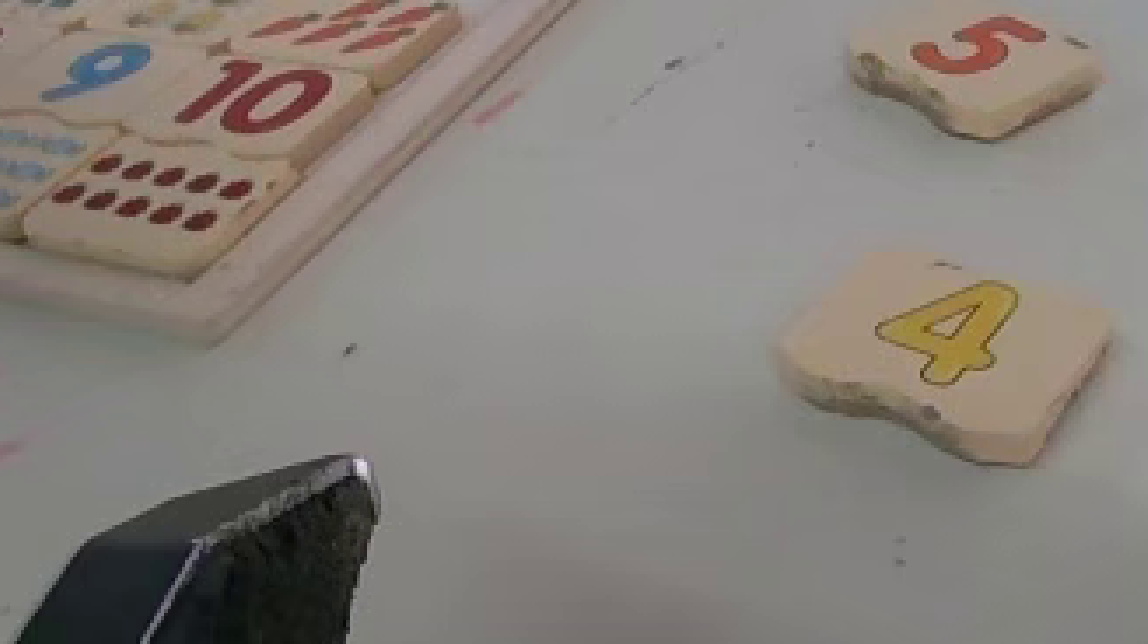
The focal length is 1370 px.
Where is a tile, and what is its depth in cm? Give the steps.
Pixel: (939, 348)
Opposite edges: (811, 308), (1073, 395)
Size in the image = √((1073 − 811)² + (395 − 308)²) = 276 px
Real size ≈ 3.6 cm
Distance from the camera = focal length × real size ÷ size in the image = 1370 × 3.6 ÷ 276 = 17.9 cm
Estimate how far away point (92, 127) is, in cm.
23.1
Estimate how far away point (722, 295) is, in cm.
18.8
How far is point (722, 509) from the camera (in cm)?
15.8
